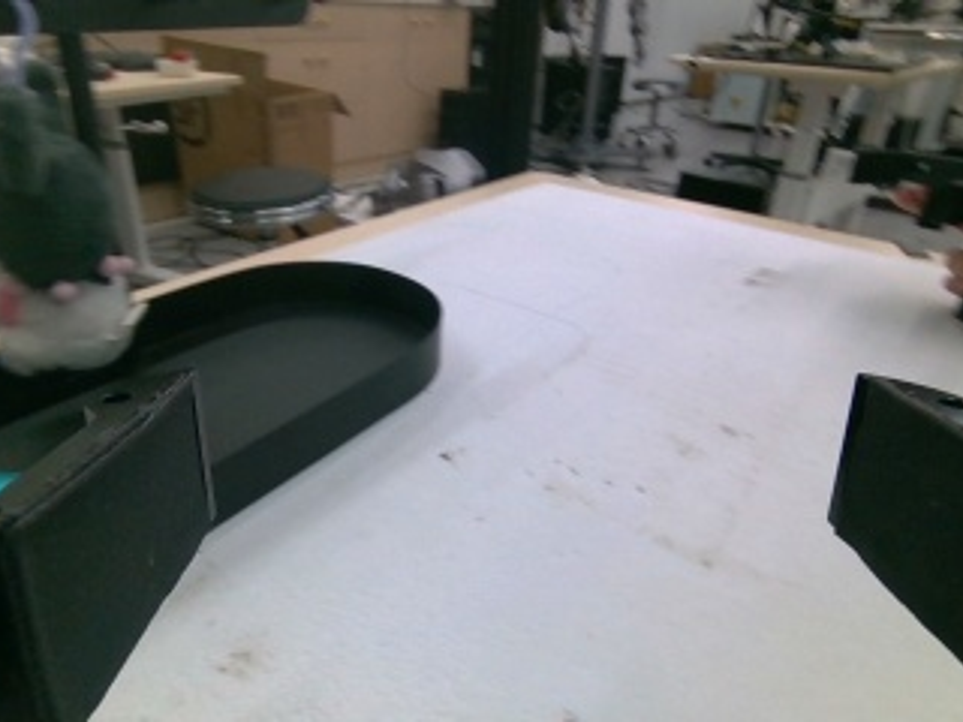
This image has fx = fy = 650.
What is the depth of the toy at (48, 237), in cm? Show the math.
True size ≈ 12.5 cm
Edges: (8, 62), (78, 367)
Size in pixels = √((78 − 8)² + (367 − 62)²) = 313 px
Distance from the camera = focal length × true size ÷ size in pixels = 650 × 12.5 ÷ 313 = 26.0 cm
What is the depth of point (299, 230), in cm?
143.7
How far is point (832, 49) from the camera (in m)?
2.004
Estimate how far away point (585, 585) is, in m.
0.238
